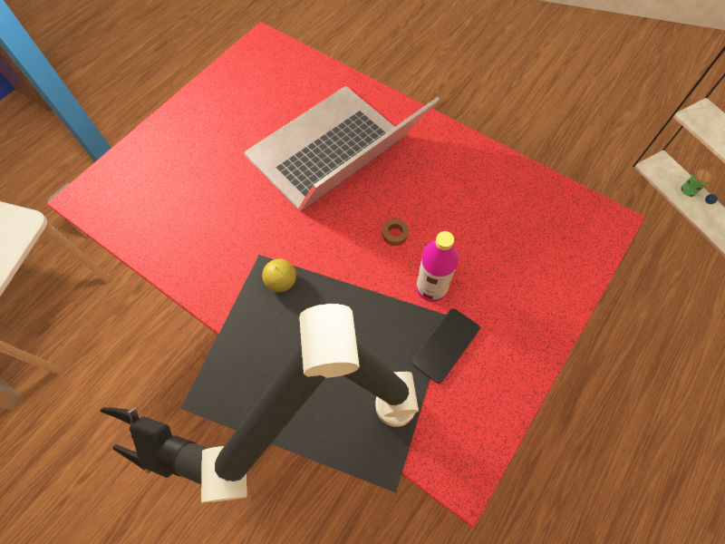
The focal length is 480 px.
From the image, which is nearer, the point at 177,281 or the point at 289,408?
the point at 289,408

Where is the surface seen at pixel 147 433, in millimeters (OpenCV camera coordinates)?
(-302, 227, 679)

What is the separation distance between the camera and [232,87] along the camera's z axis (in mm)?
1275

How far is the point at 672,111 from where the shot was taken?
2.27 metres

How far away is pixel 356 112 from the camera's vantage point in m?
1.21

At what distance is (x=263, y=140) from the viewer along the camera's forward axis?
3.867 feet

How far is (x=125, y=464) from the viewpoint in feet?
5.37

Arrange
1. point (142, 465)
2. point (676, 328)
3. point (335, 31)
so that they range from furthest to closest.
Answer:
1. point (335, 31)
2. point (676, 328)
3. point (142, 465)

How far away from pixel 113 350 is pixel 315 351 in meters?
1.61

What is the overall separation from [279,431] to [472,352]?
1.631 feet

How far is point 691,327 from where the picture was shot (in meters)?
1.81

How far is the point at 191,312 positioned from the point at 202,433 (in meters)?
0.85

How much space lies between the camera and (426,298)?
99.4 centimetres

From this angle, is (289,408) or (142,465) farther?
(142,465)

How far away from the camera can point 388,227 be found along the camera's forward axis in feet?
3.47

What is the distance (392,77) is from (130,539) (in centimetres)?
219.3

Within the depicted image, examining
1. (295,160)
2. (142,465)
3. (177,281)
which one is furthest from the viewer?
(295,160)

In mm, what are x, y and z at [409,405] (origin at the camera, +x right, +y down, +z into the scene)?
(75, 215, 780)

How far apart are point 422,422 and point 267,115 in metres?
0.83

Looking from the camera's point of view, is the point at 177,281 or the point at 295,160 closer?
the point at 177,281

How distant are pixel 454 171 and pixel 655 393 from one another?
1193 millimetres

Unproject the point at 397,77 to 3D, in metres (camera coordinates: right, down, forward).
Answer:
(0.173, -0.961, 2.394)

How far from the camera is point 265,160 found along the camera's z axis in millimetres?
1153
